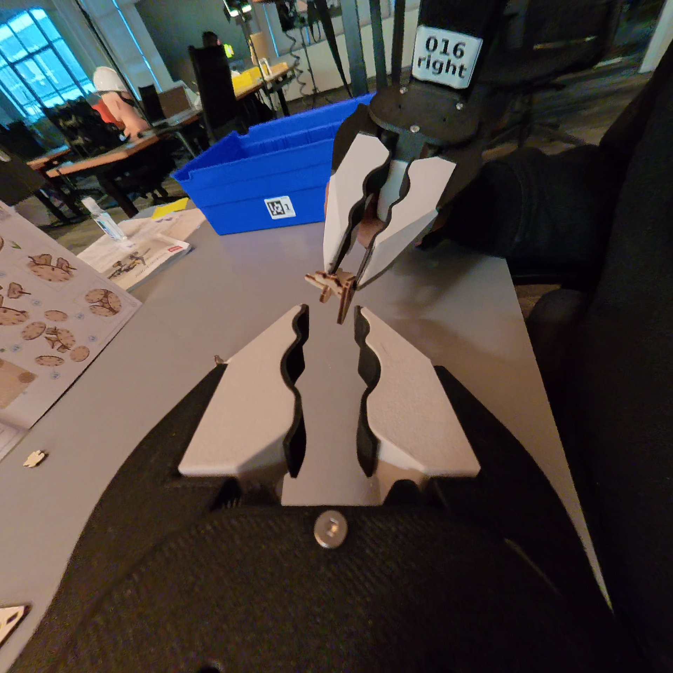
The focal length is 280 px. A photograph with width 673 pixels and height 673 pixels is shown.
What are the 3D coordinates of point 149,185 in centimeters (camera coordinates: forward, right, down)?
(228.0, -151.3, -121.6)

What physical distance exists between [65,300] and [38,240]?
71 mm

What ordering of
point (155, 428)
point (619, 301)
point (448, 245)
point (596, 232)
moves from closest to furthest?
point (155, 428), point (619, 301), point (596, 232), point (448, 245)

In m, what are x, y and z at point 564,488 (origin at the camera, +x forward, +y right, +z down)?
(0.148, 0.119, 0.079)

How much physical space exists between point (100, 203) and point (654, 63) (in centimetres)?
595.7

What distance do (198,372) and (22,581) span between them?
0.550ft

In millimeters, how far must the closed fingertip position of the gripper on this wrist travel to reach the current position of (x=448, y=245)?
220

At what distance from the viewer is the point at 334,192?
0.16 m

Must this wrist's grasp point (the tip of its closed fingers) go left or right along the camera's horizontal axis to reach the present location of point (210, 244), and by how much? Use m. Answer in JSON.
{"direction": "left", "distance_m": 0.209}

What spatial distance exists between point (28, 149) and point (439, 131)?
222.73 inches

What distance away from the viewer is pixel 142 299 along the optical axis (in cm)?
39.7

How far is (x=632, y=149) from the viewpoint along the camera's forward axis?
20.9cm

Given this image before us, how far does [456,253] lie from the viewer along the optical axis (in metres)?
0.30

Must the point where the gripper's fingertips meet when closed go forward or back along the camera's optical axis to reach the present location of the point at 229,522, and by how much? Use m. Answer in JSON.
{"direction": "back", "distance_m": 0.102}

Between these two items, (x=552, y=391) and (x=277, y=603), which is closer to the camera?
(x=277, y=603)

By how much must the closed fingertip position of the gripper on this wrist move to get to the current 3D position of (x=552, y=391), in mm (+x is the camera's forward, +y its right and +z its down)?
(39, 147, 51)

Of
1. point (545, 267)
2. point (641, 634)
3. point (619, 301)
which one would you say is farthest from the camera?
point (545, 267)

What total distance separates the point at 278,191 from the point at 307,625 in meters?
0.44

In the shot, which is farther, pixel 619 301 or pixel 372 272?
pixel 619 301

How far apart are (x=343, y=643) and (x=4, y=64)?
8.52m

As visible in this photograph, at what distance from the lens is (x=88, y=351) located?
32.4 centimetres

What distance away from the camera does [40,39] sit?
473.6cm

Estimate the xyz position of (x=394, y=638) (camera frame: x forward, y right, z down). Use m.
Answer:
(0.039, 0.008, 0.042)

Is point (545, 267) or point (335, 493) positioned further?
point (545, 267)

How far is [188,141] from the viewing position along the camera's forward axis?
1951 millimetres

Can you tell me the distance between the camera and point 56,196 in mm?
3628

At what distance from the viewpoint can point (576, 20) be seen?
154.4 cm
